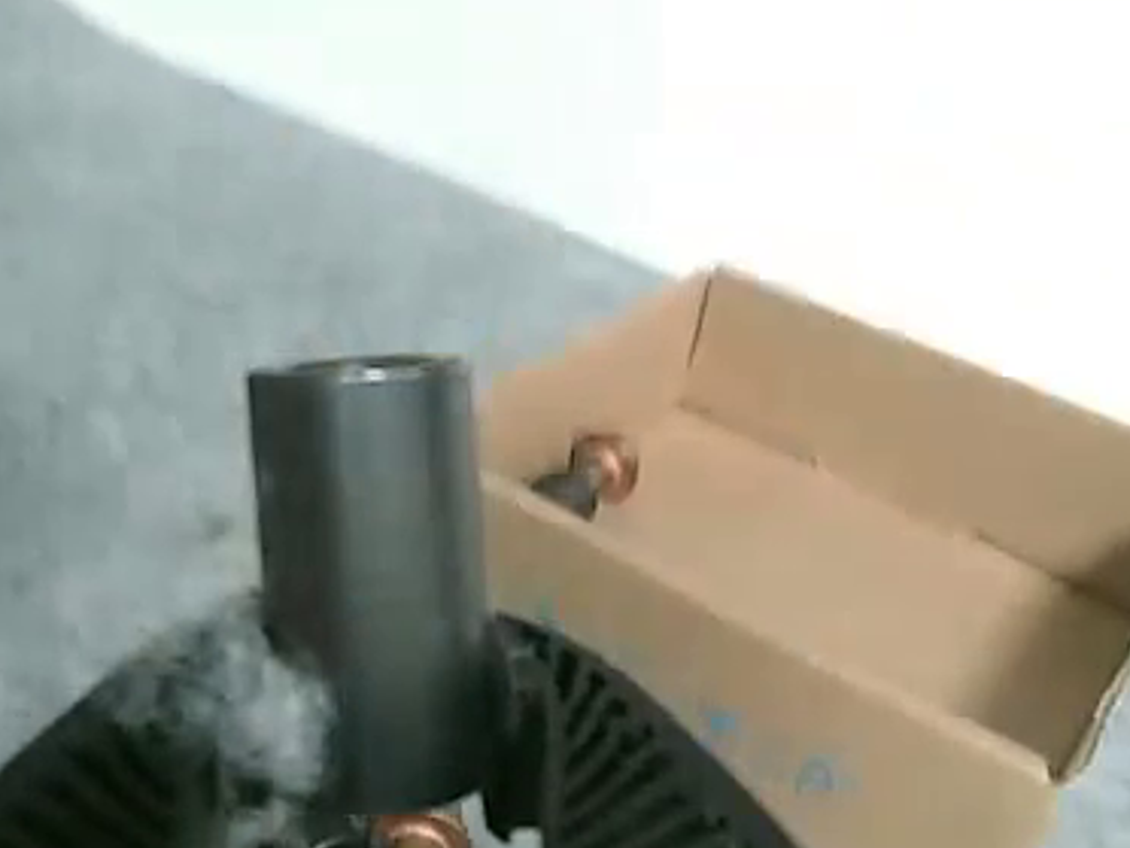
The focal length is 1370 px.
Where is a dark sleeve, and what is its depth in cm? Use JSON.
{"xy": [366, 563], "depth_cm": 11.2}
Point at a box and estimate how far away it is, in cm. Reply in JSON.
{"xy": [876, 594], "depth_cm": 36.5}
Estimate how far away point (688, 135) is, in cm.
50.9
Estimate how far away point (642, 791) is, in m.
0.101
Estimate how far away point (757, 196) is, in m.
0.499
